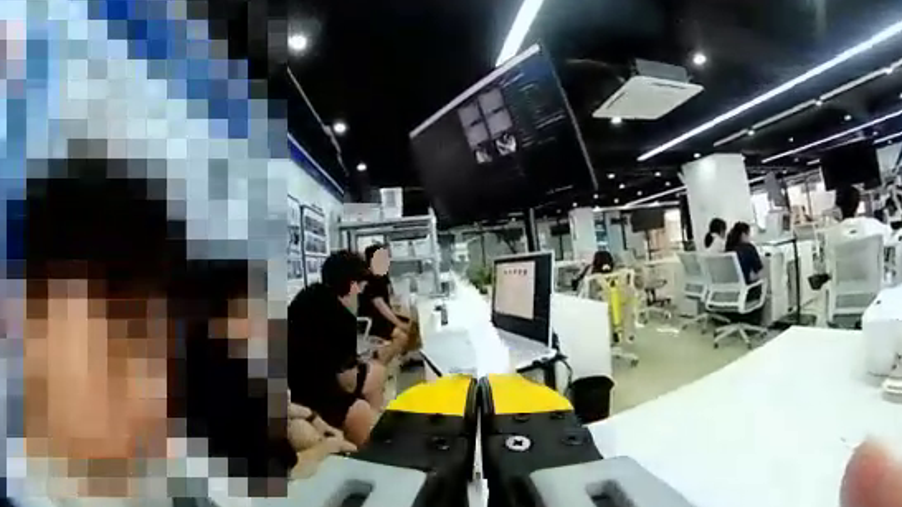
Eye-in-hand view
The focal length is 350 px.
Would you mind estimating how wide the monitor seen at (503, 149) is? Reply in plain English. The monitor seen at (503, 149) is roughly 349 millimetres across.
